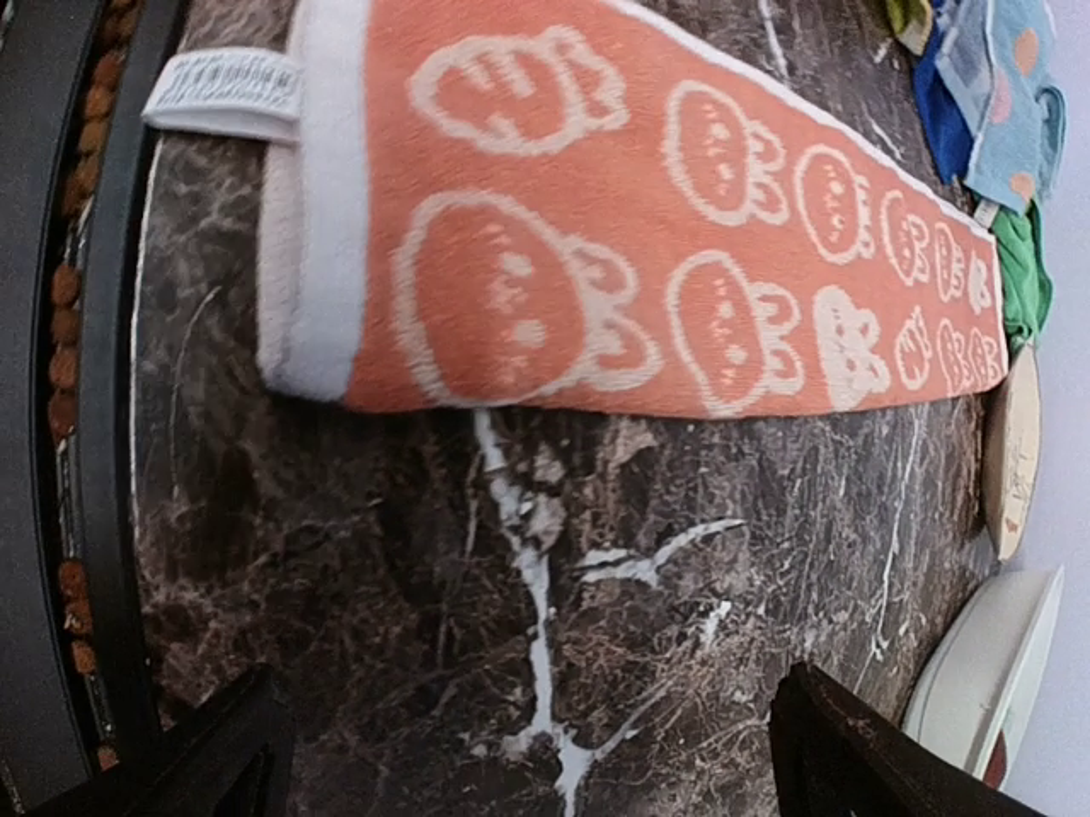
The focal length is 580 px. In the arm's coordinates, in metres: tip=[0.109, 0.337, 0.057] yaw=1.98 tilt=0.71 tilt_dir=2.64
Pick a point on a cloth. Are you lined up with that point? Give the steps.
Cloth: at (573, 208)
Going straight down, the gripper lands at: (427, 625)
Offset right in the picture ≈ 0.031 m
Offset up in the picture ≈ 0.098 m
Picture right, in the arm's axes = (cos(yaw), sin(yaw)) = (cos(1.98), sin(1.98)) = (-0.398, 0.917)
Picture up, in the arm's axes = (-sin(yaw), cos(yaw)) = (-0.917, -0.398)
Move = offset right · picture right + offset up · picture up = 0.031 · (-0.398, 0.917) + 0.098 · (-0.917, -0.398) = (-0.102, -0.011) m
Target = tip + move = (0.109, 0.337) + (-0.102, -0.011) = (0.007, 0.326) m
Length of the move = √((-0.102)² + (-0.011)²) = 0.103 m
Lined up (within 0.02 m)? 0.103 ≥ 0.02, so no
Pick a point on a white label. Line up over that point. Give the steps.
White label: at (229, 92)
Going straight down, the gripper lands at: (427, 625)
Offset right in the picture ≈ -0.047 m
Offset up in the picture ≈ 0.112 m
Picture right, in the arm's axes = (cos(yaw), sin(yaw)) = (cos(1.98), sin(1.98)) = (-0.398, 0.917)
Picture up, in the arm's axes = (-sin(yaw), cos(yaw)) = (-0.917, -0.398)
Move = offset right · picture right + offset up · picture up = -0.047 · (-0.398, 0.917) + 0.112 · (-0.917, -0.398) = (-0.084, -0.088) m
Target = tip + move = (0.109, 0.337) + (-0.084, -0.088) = (0.025, 0.249) m
Length of the move = √((-0.084)² + (-0.088)²) = 0.122 m
Lined up to begin with (within 0.02 m)? 0.122 ≥ 0.02, so no
